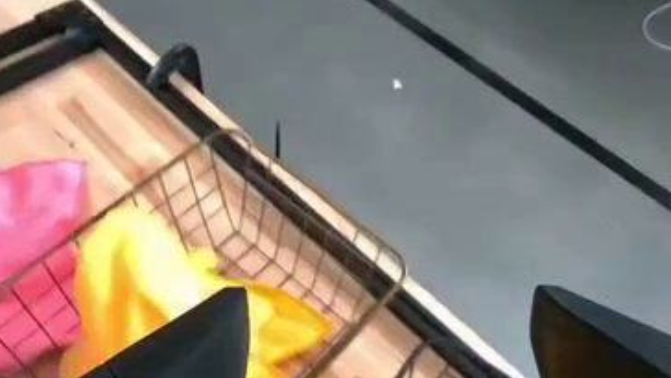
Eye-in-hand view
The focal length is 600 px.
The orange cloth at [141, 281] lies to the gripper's left.
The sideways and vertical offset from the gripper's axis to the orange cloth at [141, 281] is 16.4 cm to the left and 15.3 cm down.
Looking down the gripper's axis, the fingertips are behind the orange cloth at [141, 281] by 30.5 cm.
